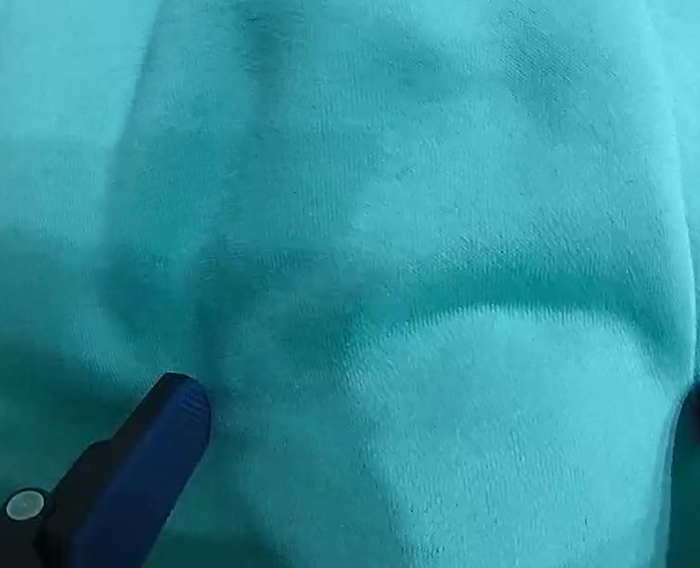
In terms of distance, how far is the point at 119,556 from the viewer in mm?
76

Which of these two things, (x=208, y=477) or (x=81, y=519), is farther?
(x=208, y=477)

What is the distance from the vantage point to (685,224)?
10.1cm

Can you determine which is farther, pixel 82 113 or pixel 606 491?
pixel 82 113

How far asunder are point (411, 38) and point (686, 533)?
113mm

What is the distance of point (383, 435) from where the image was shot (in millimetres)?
97

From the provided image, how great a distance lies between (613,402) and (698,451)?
0.023 metres

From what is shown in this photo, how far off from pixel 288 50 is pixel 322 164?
0.027 m

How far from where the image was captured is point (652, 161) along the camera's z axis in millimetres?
100

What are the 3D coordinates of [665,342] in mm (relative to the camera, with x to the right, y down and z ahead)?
(59, 13, 98)

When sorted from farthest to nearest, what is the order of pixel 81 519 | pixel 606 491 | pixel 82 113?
pixel 82 113 > pixel 606 491 > pixel 81 519

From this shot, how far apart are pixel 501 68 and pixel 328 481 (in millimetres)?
85

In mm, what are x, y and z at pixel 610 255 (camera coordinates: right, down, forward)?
(48, -5, 98)

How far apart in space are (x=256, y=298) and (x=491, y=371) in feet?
0.147

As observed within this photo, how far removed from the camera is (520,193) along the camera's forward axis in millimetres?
101

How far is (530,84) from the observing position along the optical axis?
105mm

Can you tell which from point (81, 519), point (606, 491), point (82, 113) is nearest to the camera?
point (81, 519)

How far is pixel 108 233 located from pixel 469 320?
7.6cm

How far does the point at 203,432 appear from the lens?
102 millimetres

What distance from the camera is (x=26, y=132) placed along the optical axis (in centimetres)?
11.9

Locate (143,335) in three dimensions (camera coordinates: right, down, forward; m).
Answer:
(-0.042, 0.011, 0.112)

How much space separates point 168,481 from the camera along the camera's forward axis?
0.092 m
